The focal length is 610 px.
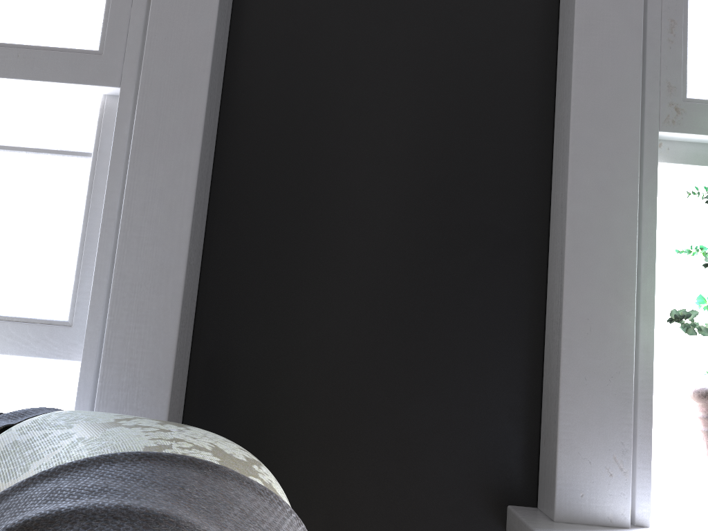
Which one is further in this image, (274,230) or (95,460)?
(274,230)

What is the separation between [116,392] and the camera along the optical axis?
1476mm

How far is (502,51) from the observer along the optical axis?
174cm

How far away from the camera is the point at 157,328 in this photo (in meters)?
1.50

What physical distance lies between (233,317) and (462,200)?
2.30 feet

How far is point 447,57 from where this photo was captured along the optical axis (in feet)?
5.69

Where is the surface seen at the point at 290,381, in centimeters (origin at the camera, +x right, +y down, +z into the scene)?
(-17, 27, 162)

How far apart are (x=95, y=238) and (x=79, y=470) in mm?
1116

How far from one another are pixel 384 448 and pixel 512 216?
0.71 metres

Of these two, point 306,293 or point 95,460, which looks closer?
point 95,460

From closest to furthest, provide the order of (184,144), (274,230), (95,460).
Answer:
(95,460) < (184,144) < (274,230)

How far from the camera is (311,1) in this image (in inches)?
69.3

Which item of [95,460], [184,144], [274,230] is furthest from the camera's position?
[274,230]

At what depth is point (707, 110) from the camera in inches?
62.9

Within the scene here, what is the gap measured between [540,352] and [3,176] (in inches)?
59.9

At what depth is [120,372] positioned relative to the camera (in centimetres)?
148

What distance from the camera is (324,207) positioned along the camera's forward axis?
5.51 ft

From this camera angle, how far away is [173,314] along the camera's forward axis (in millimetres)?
1501

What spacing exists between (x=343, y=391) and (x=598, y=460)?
2.10 ft

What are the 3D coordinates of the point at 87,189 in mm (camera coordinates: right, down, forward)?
(-710, -234, 1634)

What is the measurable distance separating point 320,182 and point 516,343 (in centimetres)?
68

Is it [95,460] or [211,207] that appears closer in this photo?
[95,460]

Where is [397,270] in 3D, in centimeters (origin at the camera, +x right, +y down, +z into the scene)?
(12, -2, 165)
